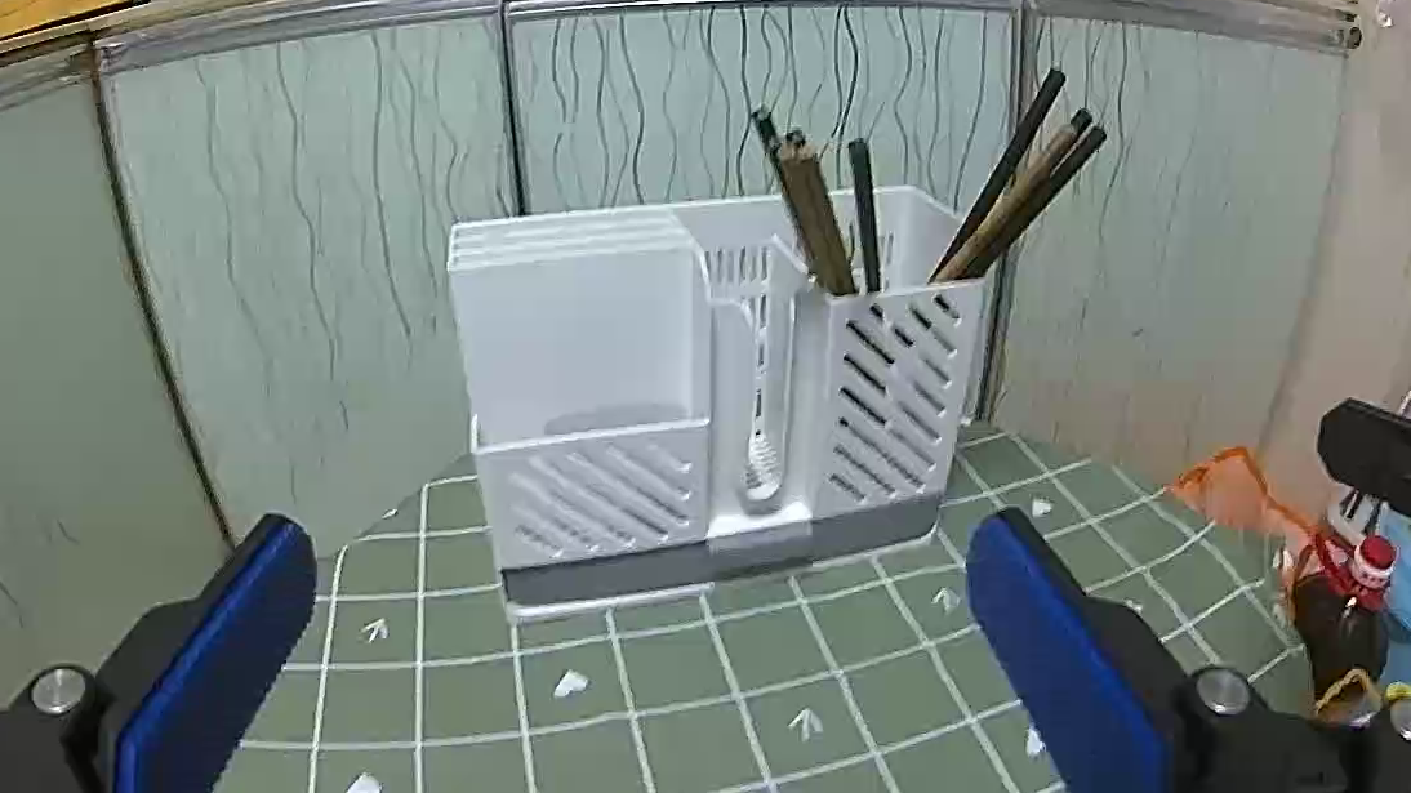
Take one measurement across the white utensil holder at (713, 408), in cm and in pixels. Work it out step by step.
Real size ~ 18.5 cm
Edges: (710, 201), (752, 571)
Size in the image = sqrt((752 - 710)**2 + (571 - 201)**2) = 372 px
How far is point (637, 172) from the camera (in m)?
0.69
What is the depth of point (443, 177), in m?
0.70
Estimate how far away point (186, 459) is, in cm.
84.6
